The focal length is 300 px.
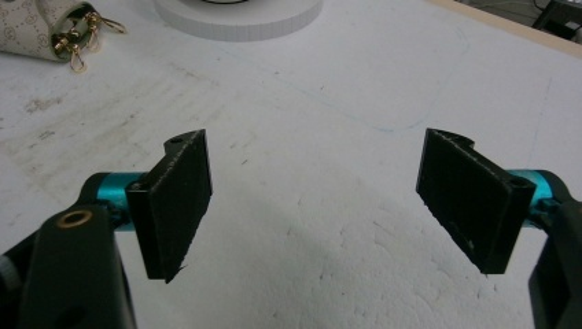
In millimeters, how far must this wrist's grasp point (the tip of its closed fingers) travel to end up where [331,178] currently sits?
68

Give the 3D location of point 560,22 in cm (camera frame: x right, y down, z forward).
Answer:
(133.7, -70.2, 147.3)

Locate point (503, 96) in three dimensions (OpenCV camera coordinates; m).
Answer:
(0.167, -0.053, 0.233)

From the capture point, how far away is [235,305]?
136 mm

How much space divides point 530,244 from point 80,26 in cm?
33.9

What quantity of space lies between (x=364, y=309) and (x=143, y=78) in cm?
21.1

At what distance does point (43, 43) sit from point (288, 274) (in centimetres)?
23.1

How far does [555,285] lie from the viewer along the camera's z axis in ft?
0.21

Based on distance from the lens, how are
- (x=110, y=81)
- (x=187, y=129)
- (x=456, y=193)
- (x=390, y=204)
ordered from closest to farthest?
(x=456, y=193)
(x=390, y=204)
(x=187, y=129)
(x=110, y=81)

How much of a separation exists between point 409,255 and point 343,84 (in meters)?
0.13

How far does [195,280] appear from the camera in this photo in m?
0.14

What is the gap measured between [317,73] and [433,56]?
107 mm

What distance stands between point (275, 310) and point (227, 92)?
149 mm

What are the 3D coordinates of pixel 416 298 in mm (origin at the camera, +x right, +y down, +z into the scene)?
(61, 65, 143)

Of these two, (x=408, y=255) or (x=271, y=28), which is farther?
(x=271, y=28)

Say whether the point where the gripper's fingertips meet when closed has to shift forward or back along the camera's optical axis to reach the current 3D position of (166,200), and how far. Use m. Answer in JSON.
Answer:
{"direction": "back", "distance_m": 0.034}

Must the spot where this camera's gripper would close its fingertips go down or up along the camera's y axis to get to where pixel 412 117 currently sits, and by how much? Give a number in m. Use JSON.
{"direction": "up", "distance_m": 0.040}

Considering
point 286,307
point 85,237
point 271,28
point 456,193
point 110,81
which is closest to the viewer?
point 85,237

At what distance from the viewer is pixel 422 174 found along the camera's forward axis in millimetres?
112

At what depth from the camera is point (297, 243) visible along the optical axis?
0.15 metres

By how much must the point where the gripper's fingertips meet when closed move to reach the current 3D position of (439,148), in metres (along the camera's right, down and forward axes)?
(0.041, -0.012, -0.014)

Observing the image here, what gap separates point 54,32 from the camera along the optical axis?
0.21 metres

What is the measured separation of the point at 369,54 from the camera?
25.4 cm

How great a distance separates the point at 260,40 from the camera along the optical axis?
256mm

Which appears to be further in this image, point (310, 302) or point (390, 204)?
point (390, 204)

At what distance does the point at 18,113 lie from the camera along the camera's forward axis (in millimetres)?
194

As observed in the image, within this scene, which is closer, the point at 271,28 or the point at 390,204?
the point at 390,204
